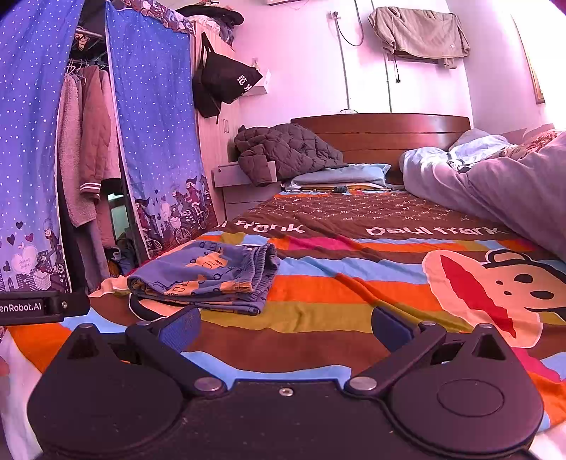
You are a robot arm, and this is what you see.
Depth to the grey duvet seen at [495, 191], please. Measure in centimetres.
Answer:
57.8 cm.
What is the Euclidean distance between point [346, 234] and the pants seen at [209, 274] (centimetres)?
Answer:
41.3 cm.
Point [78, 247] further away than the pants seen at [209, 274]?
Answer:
Yes.
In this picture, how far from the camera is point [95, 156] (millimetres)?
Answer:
701 mm.
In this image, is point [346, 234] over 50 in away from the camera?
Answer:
No.
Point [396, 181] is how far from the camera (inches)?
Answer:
68.5 in.
